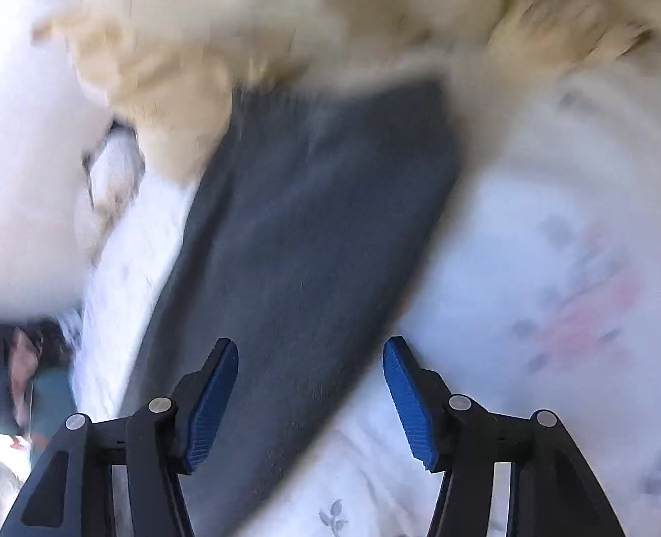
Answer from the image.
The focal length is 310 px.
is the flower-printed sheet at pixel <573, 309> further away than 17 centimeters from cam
no

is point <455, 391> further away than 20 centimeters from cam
no

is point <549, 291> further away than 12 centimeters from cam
no

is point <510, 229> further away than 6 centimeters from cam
yes

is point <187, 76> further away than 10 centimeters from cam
yes

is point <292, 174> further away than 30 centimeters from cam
no

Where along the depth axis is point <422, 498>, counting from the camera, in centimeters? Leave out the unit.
8.1

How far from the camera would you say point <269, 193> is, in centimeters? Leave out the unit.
17.9

